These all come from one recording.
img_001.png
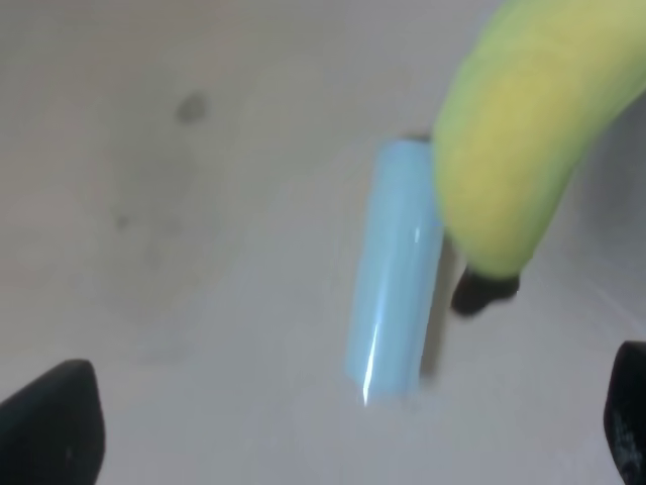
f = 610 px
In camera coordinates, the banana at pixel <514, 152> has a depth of 22.8 cm.
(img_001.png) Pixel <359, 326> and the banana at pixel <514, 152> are 16.6 cm apart.
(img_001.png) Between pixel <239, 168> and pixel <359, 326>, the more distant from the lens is pixel <239, 168>.
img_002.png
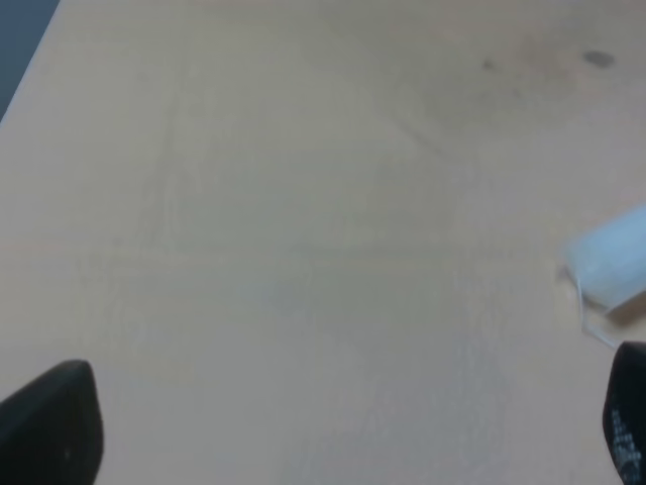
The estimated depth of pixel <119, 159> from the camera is 44.0 cm.
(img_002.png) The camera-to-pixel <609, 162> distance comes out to 44.8 cm.
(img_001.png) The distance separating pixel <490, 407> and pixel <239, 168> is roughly 22.7 cm.
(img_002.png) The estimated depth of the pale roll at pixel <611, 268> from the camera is 35.5 cm.
